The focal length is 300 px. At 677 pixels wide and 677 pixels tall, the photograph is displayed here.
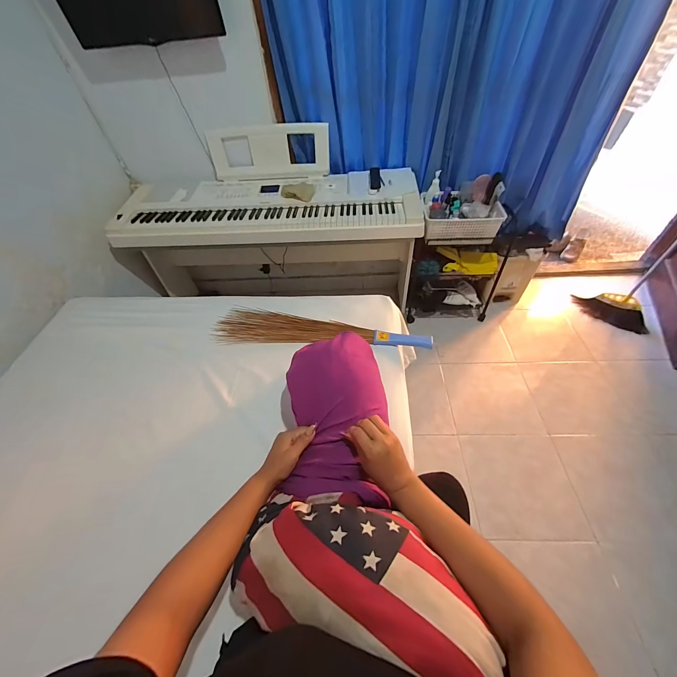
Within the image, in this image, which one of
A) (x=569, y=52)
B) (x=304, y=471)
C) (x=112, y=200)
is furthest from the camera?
(x=112, y=200)

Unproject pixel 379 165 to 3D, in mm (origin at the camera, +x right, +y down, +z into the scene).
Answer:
(200, -856, 1489)

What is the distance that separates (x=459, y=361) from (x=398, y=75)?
1.32 m

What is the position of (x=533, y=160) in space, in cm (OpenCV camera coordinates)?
(90.0, -82.0, 139.0)

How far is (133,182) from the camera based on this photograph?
5.135ft

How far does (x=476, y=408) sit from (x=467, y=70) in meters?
1.42

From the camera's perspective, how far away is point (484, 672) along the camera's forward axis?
0.30m

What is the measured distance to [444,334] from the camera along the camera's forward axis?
1.88m

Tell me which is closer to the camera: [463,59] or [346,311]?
[346,311]

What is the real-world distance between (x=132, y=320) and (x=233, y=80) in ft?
3.50

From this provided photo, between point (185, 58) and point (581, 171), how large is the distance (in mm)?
1788

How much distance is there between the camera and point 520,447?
4.372 ft

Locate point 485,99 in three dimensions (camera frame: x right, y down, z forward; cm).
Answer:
(60.4, -98.5, 124.1)

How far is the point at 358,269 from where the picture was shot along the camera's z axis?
191.6 centimetres

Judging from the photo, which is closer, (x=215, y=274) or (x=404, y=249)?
(x=404, y=249)

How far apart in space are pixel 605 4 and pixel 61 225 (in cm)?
208.5

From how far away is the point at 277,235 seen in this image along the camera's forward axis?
4.369ft

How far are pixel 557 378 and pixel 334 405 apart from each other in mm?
1443

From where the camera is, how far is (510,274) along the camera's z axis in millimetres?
1761

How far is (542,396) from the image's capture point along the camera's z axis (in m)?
1.52

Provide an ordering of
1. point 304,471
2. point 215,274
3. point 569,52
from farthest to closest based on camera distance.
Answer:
point 215,274 > point 569,52 > point 304,471

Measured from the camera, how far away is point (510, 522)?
113.5 cm

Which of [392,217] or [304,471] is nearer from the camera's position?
[304,471]
